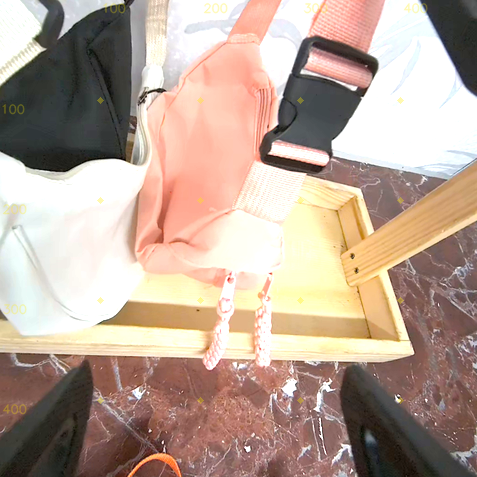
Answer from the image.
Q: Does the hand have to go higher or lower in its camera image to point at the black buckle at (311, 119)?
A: Up, in the camera frame.
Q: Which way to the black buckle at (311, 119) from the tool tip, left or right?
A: Should be right.
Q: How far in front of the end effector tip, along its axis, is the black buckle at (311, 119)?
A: Approx. 10cm.
